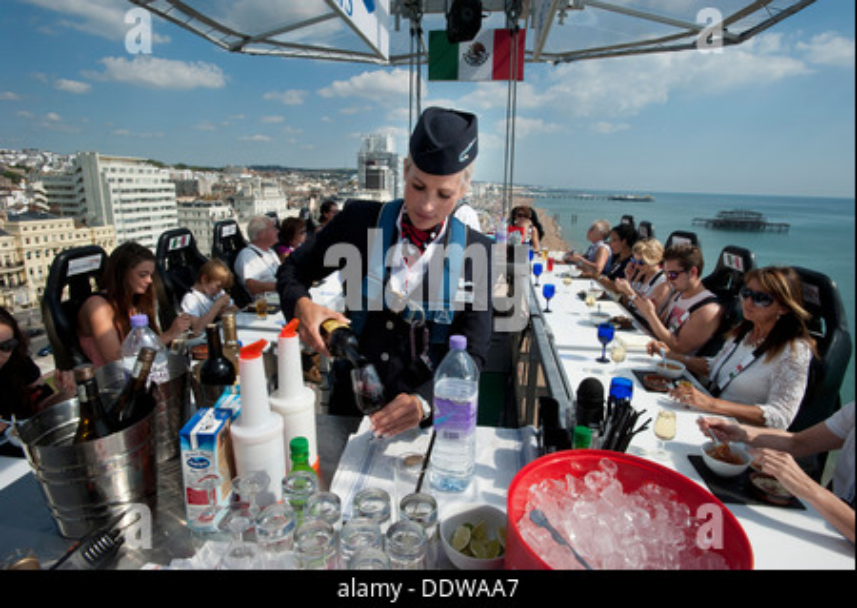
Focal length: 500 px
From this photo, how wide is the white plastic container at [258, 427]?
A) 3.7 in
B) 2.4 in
A
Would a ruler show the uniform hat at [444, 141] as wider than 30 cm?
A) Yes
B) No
B
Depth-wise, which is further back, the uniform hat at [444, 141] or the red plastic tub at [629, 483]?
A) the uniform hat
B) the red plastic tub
A
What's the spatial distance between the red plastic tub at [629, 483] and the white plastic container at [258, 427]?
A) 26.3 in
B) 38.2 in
A
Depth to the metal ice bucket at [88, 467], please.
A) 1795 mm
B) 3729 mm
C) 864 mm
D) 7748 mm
C
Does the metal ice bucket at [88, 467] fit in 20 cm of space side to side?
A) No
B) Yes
A
